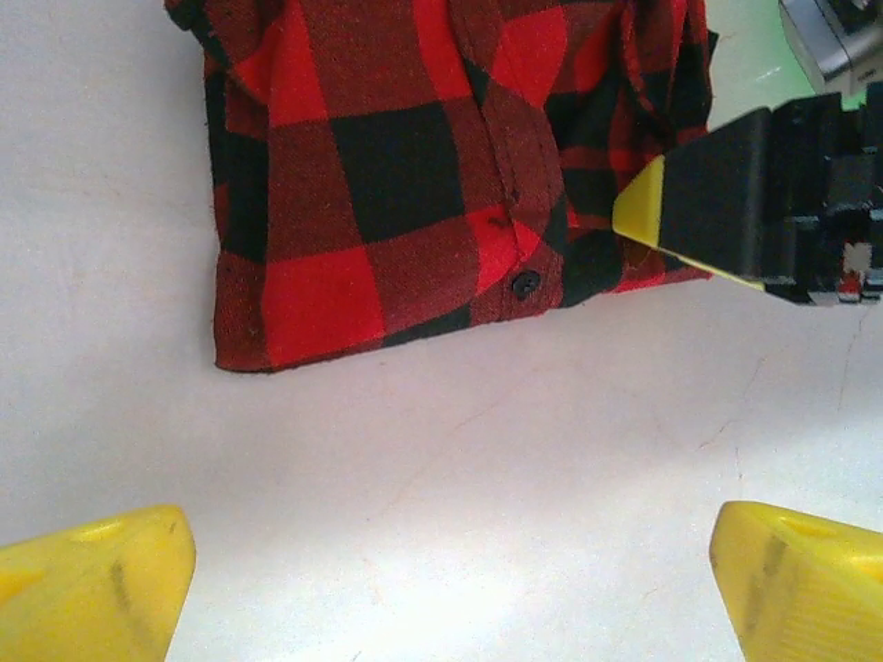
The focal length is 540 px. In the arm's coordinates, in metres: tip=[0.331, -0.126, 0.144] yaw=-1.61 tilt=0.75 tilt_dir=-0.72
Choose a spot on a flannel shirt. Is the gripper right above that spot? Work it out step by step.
Flannel shirt: at (424, 159)
Going straight down, the gripper lands at: (280, 458)
Offset right in the picture ≈ 0.030 m
Offset up in the picture ≈ 0.099 m
Picture right, in the arm's axes = (cos(yaw), sin(yaw)) = (cos(-1.61), sin(-1.61)) = (-0.039, -0.999)
Picture up, in the arm's axes = (-sin(yaw), cos(yaw)) = (0.999, -0.039)
Move = offset right × picture right + offset up × picture up = 0.030 × (-0.039, -0.999) + 0.099 × (0.999, -0.039) = (0.098, -0.034) m
New position = tip + move = (0.331, -0.126) + (0.098, -0.034) = (0.429, -0.160) m
Distance to move = √(0.098² + (-0.034)²) = 0.104 m
Lined up (within 0.02 m)? 0.104 ≥ 0.02, so no
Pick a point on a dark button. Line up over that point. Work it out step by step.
Dark button: at (526, 283)
Going straight down, the gripper lands at: (280, 458)
Offset right in the picture ≈ 0.085 m
Offset up in the picture ≈ 0.066 m
Picture right, in the arm's axes = (cos(yaw), sin(yaw)) = (cos(-1.61), sin(-1.61)) = (-0.039, -0.999)
Picture up, in the arm's axes = (-sin(yaw), cos(yaw)) = (0.999, -0.039)
Move = offset right × picture right + offset up × picture up = 0.085 × (-0.039, -0.999) + 0.066 × (0.999, -0.039) = (0.063, -0.087) m
New position = tip + move = (0.331, -0.126) + (0.063, -0.087) = (0.394, -0.213) m
Distance to move = √(0.063² + (-0.087)²) = 0.107 m
Lined up before moving (within 0.02 m)? 0.107 ≥ 0.02, so no
